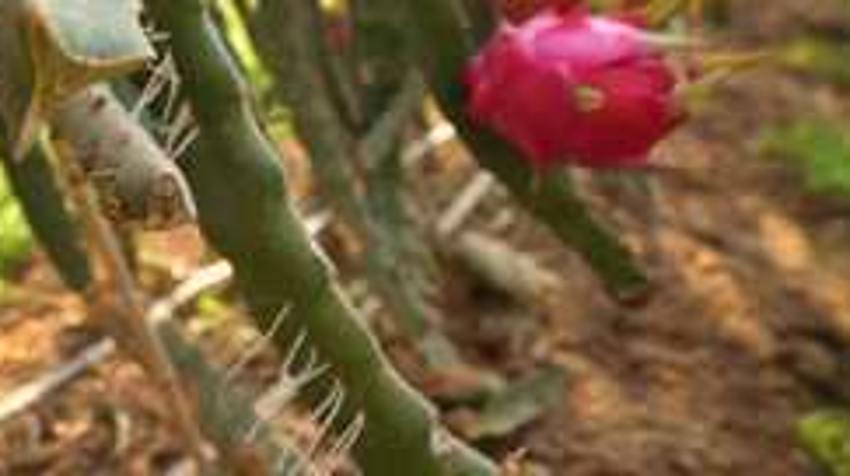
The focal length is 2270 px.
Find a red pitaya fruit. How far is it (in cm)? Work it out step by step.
Location: (575, 89)
Opposite edges: (466, 75), (680, 106)
Apparent size = sqrt((680 - 466)**2 + (106 - 75)**2) = 216 px
Real size ~ 9.7 cm
Depth = focal length * real size / apparent size = 2270 * 9.7 / 216 = 101.9 cm
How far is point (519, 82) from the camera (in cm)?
103.7
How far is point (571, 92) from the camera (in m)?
1.014
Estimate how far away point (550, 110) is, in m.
1.023
